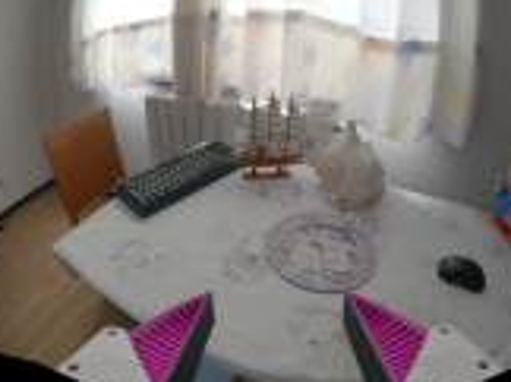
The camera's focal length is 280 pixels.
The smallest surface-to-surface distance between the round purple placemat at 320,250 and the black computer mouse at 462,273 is 0.13 m.
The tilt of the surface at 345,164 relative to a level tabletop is 63 degrees.
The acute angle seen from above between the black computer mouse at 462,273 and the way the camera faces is 52 degrees.
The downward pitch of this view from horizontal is 33 degrees.
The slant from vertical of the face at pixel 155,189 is 84 degrees.
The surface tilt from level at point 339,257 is 1 degree.
